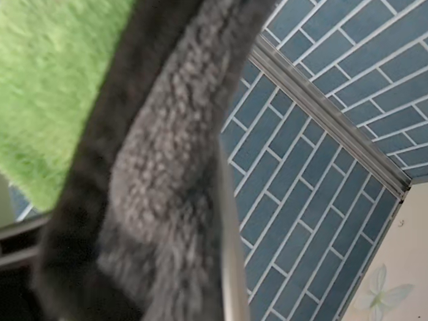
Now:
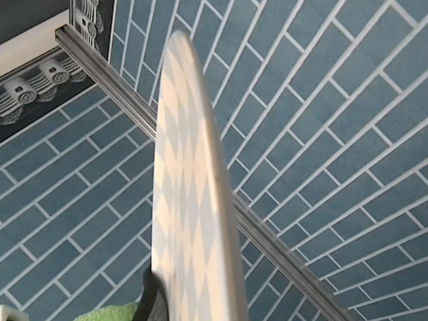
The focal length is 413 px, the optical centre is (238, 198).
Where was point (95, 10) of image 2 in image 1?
out of view
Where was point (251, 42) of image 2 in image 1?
out of view
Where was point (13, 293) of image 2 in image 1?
out of view
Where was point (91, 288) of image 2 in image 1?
hidden
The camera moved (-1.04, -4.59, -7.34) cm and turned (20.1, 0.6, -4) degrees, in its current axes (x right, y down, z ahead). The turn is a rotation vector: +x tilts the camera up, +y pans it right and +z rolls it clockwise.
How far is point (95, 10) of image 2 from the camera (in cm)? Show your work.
In image 1: out of view, so can't triangulate
Depth by eye ≈ 74.0 cm
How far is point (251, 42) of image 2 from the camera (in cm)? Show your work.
In image 1: out of view, so can't triangulate
Depth by eye ≈ 57.8 cm
